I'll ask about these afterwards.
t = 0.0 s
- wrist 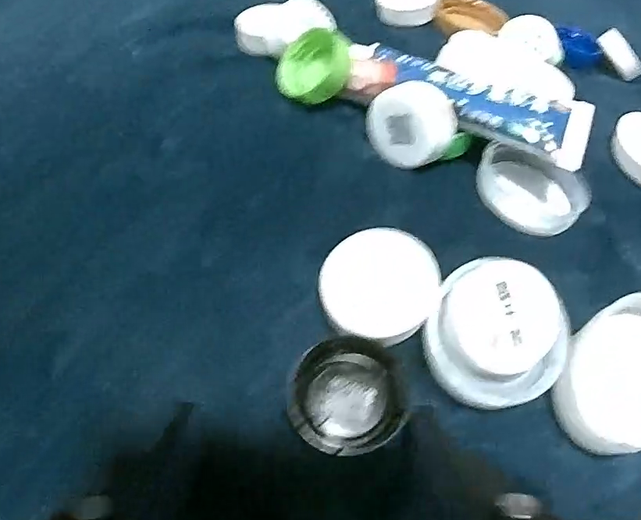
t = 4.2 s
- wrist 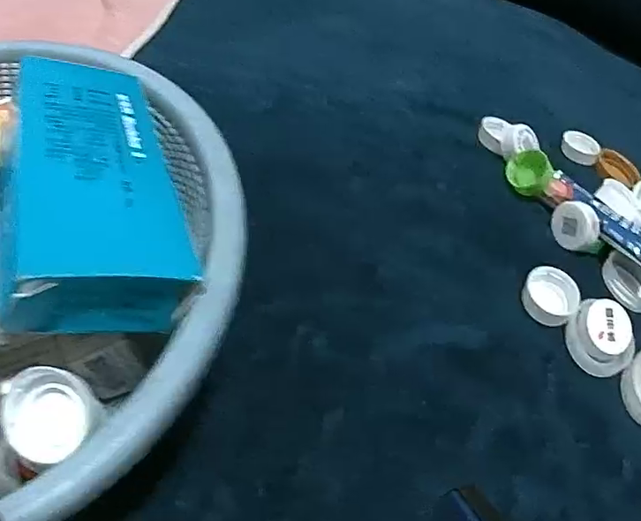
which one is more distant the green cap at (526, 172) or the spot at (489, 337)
The green cap at (526, 172), it's more distant.
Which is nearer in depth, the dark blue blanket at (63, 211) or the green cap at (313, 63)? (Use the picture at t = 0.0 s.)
I'd say the dark blue blanket.
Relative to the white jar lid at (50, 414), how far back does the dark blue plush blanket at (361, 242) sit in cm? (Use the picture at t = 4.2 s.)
13.7 centimeters behind.
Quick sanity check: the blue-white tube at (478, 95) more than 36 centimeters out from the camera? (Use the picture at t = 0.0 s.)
Nope.
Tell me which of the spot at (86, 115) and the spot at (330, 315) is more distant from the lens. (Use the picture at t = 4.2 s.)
The spot at (330, 315) is further.
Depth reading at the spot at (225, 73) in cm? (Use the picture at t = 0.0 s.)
Depth: 19.4 centimeters.
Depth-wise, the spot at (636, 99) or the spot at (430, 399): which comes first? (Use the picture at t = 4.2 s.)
The spot at (430, 399) is closest.
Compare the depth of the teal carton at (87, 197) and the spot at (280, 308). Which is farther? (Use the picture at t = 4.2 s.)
The spot at (280, 308).
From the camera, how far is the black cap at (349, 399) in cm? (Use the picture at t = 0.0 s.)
Estimated at 11.9 centimeters.
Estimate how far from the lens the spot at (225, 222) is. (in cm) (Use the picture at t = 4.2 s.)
Estimated at 18.1 centimeters.
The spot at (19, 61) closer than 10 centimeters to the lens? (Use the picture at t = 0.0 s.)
Nope.
